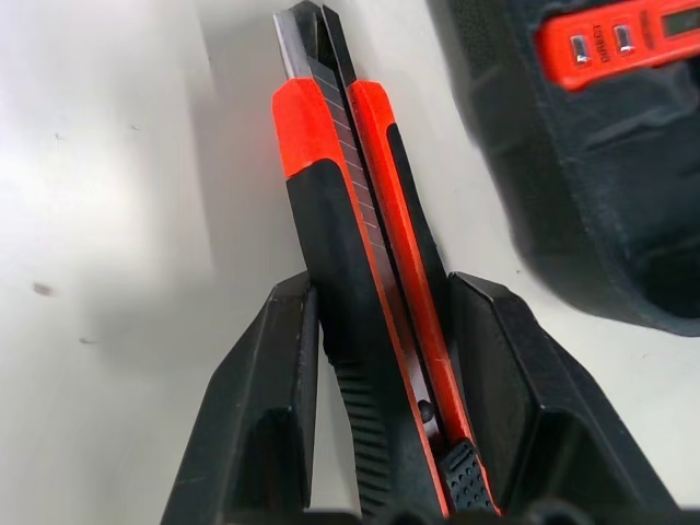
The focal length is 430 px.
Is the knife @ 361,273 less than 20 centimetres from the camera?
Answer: yes
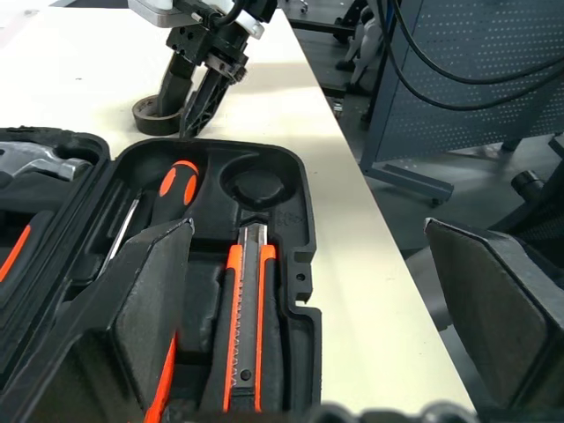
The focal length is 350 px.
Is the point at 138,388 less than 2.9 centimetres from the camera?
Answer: no
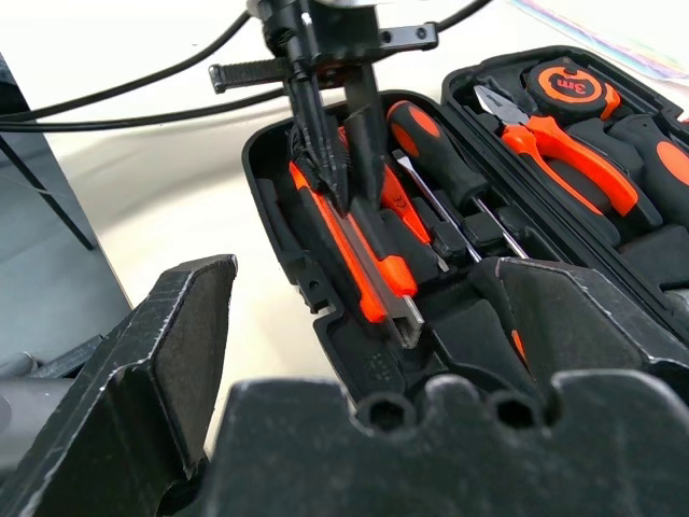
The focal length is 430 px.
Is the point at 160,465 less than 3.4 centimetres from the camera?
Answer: no
